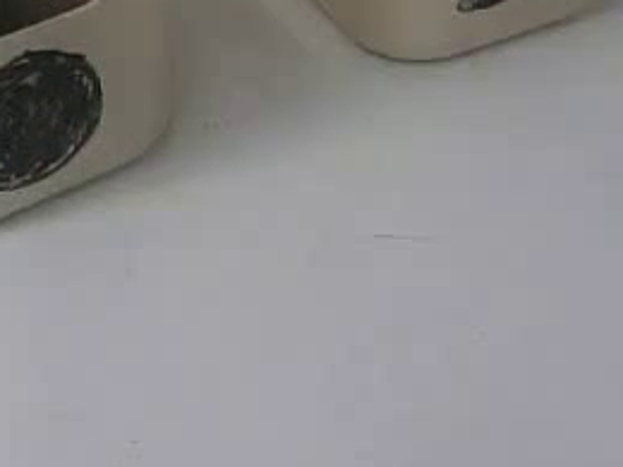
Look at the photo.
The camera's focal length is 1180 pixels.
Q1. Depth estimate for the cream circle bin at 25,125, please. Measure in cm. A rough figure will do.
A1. About 49 cm.

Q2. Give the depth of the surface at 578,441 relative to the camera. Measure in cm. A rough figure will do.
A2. About 42 cm.

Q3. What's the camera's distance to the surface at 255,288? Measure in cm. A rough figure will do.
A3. About 49 cm.

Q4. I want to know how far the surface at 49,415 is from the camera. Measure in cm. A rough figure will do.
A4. About 44 cm.

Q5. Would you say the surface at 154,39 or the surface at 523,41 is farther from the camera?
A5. The surface at 523,41.

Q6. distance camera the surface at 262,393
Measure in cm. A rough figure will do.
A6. About 45 cm.

